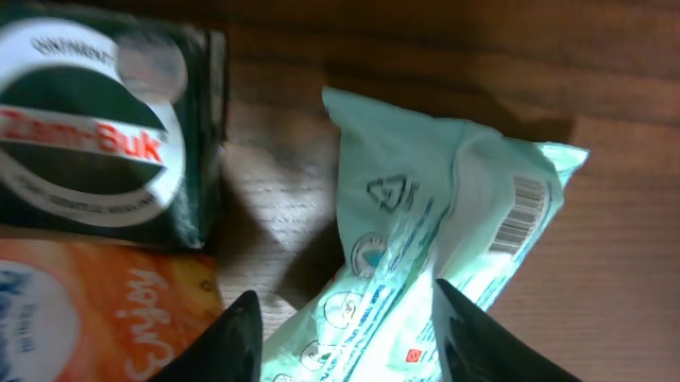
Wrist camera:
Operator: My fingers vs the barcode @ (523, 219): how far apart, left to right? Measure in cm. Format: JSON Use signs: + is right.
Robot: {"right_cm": 5.4}
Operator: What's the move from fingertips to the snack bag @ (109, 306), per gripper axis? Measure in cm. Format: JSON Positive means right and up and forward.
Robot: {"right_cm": -5.9, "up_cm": 0.7, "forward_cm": -0.4}
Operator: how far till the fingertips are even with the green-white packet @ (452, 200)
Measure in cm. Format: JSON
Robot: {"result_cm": 2.1}
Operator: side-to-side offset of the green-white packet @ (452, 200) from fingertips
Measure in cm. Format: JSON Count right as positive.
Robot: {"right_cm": 3.4}
